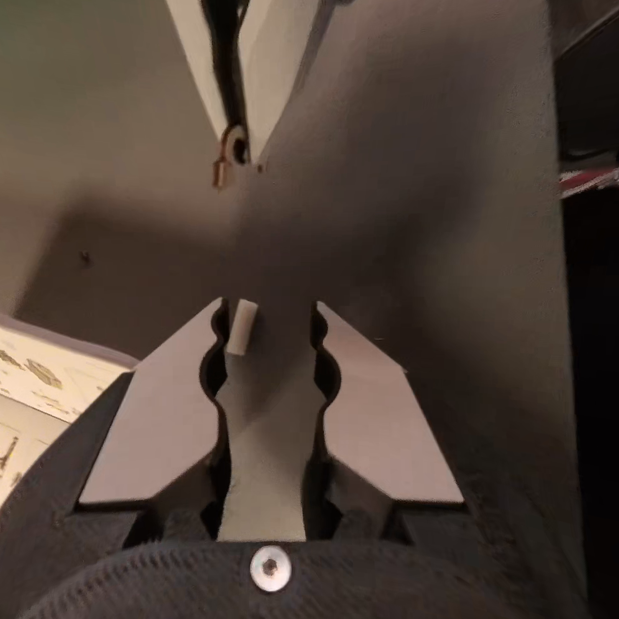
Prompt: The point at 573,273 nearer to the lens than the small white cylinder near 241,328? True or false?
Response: False.

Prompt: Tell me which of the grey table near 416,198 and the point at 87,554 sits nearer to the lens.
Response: The closer one is the point at 87,554.

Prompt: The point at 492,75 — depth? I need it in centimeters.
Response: It's 16.8 cm away.

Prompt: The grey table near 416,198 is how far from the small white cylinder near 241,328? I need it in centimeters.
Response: Straight line: 10.2 cm.

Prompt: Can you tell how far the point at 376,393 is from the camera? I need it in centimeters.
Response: Around 8.9 cm.

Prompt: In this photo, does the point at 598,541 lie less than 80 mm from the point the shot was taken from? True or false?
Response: False.

